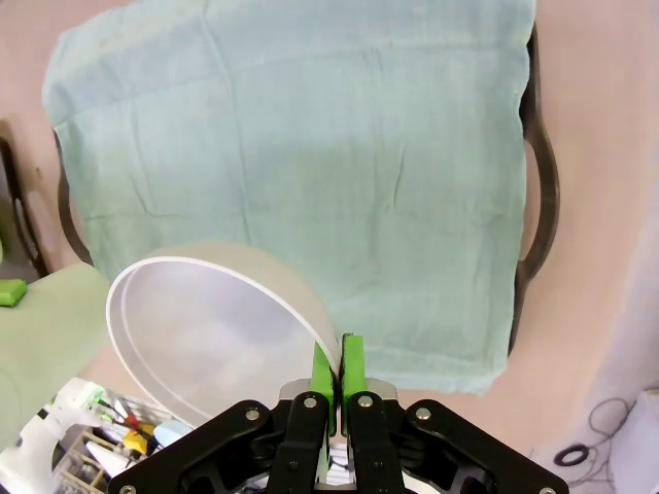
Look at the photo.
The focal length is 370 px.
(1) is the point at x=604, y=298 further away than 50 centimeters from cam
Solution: nope
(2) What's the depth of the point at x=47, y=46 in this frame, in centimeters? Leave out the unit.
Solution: 25.6
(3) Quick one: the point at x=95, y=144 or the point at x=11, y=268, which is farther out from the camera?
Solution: point at x=11, y=268
